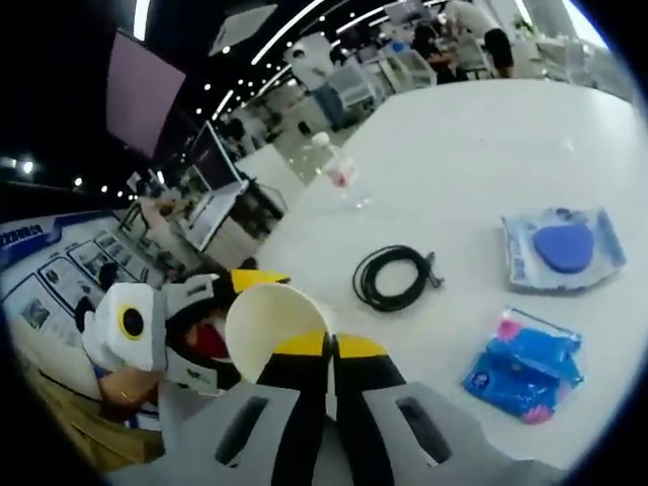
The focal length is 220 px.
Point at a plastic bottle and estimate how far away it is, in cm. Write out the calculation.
Pixel: (340, 169)
Endpoints: (328, 179), (354, 161)
Apparent span = √((354 − 328)² + (179 − 161)²) = 32 px
True span ≈ 6.3 cm
Depth = focal length × true span ÷ apparent span = 220 × 6.3 ÷ 32 = 43.3 cm
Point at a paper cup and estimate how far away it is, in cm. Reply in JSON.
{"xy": [268, 314], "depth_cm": 13.4}
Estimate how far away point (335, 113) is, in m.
3.030
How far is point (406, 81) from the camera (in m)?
2.850
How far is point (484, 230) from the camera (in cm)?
25.6
